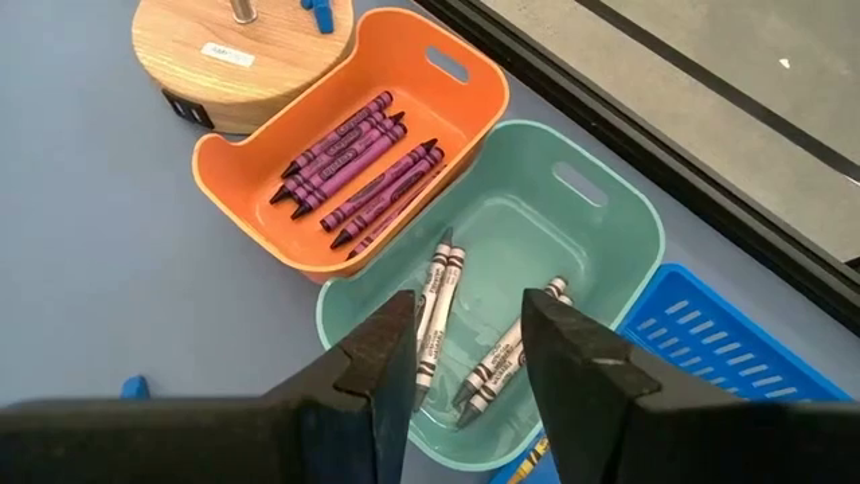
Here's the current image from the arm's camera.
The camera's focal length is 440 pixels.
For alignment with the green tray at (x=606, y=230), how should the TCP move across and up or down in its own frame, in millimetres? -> To center the green tray at (x=606, y=230) on the tool axis, the gripper moves 86 millimetres right and 23 millimetres down.
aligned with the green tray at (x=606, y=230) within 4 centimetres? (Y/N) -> N
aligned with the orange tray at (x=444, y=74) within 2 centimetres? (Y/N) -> N
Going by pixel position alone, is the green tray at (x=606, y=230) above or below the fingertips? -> In the image, the green tray at (x=606, y=230) is above the fingertips.
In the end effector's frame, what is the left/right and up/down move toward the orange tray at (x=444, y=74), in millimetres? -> Move the gripper 1 millimetre to the left and 56 millimetres up.
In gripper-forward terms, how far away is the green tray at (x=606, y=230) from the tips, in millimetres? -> Roughly 128 millimetres.
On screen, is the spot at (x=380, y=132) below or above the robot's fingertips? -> The spot at (x=380, y=132) appears above the robot's fingertips in the photo.
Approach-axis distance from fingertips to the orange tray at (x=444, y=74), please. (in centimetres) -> 18.8 centimetres from the fingertips.
